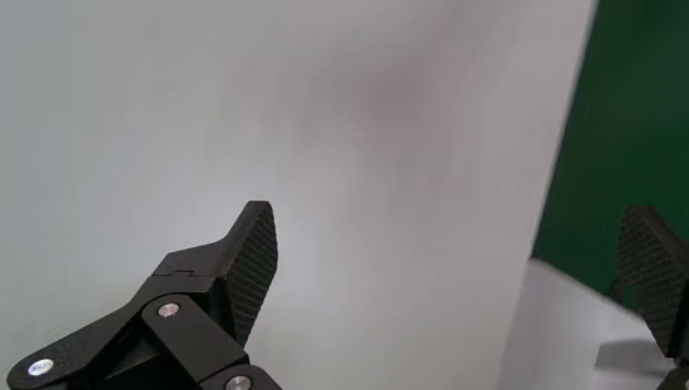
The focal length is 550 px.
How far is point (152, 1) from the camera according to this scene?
1.355 ft

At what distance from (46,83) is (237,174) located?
0.134 m

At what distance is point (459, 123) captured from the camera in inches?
19.97

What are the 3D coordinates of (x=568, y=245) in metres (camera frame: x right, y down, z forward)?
(0.544, 0.122, 1.268)

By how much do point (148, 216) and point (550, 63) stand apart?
422 mm

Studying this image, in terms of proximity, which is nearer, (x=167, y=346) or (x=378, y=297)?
(x=167, y=346)

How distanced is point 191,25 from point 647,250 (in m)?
0.373

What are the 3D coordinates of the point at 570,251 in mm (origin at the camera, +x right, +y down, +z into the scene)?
(550, 138, 1267)

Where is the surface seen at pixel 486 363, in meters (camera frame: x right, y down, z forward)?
(0.127, 0.150, 0.475)

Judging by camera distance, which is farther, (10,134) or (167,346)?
(10,134)

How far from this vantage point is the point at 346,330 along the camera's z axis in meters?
0.436

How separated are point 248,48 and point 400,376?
0.950 feet

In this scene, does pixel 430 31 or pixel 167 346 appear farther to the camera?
pixel 430 31

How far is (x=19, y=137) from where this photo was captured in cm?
37.2

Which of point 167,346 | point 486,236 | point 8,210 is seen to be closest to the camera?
point 167,346

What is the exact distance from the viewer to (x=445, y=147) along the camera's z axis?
499mm

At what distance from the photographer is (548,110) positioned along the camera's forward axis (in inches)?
21.73

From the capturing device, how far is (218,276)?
0.408 feet

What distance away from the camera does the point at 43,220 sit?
37.3cm

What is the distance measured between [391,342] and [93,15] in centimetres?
32.7

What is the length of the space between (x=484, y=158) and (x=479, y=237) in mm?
77

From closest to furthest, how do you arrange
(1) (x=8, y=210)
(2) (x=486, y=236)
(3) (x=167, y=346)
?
(3) (x=167, y=346) < (1) (x=8, y=210) < (2) (x=486, y=236)

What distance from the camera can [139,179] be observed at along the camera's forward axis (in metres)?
0.397
